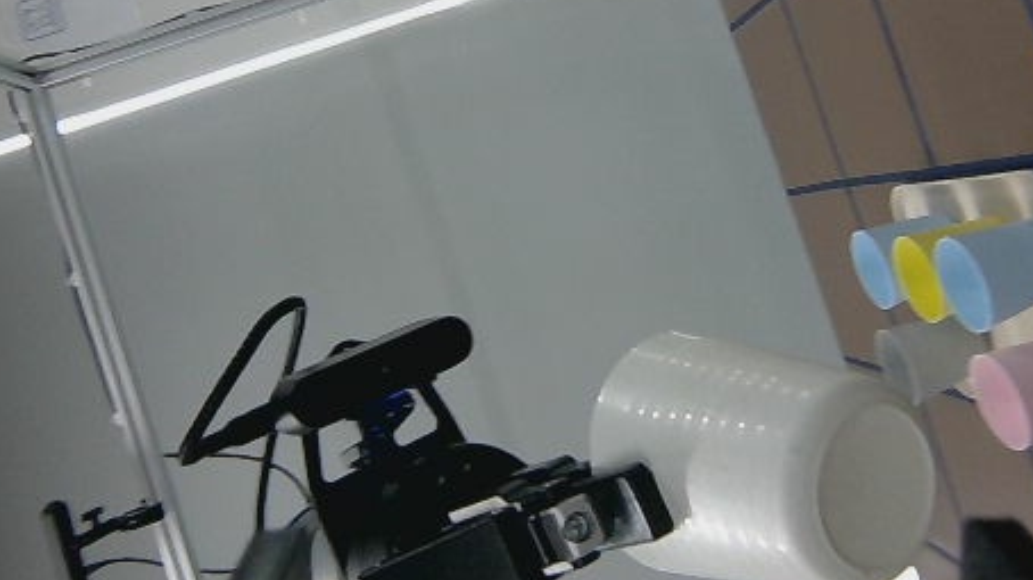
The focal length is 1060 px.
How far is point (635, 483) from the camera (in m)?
0.348
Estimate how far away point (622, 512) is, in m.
0.347
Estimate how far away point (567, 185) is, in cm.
250.6
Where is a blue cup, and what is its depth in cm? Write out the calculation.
Position in the image: (997, 269)
Edge pixels: (993, 229), (1024, 307)
Size in the image = √((1024 − 993)² + (307 − 229)²) = 84 px
True size ≈ 6.1 cm
Distance from the camera = focal length × true size / size in the image = 1060 × 6.1 / 84 = 77.0 cm
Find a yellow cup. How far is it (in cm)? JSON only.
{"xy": [913, 255], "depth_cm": 90.0}
